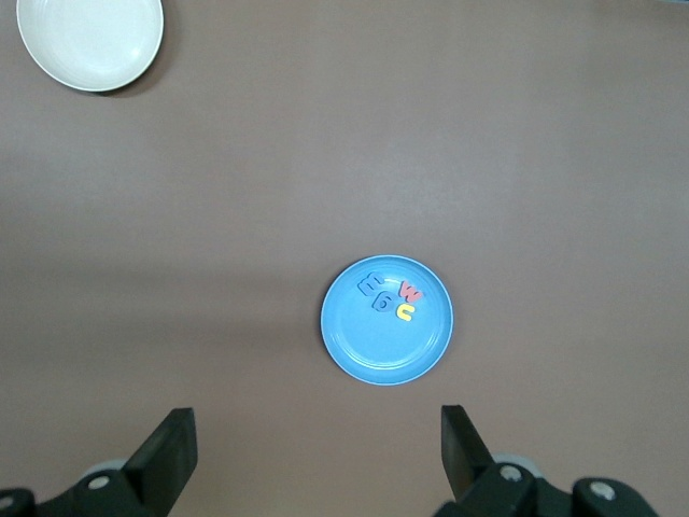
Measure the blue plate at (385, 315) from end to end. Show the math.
Real size ~ 19.7 cm
Edges: (321, 320), (452, 320)
Size in pixels = 452 - 321 = 131 px
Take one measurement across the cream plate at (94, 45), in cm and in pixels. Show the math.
Real size ~ 18.0 cm
Edges: (26, 45), (158, 45)
Size in pixels = 158 - 26 = 132 px
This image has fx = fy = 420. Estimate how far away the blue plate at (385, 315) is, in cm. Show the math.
Depth = focal length * real size / size in pixels = 420 * 19.7 / 131 = 63.2 cm
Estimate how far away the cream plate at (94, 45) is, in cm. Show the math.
Depth = focal length * real size / size in pixels = 420 * 18.0 / 132 = 57.3 cm
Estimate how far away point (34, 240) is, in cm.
62.2
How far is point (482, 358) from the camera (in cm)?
65.4
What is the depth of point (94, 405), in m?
0.646
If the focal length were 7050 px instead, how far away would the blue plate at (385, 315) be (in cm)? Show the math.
Depth = focal length * real size / size in pixels = 7050 * 19.7 / 131 = 1060.2 cm
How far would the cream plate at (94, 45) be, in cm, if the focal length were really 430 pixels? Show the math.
Depth = focal length * real size / size in pixels = 430 * 18.0 / 132 = 58.6 cm
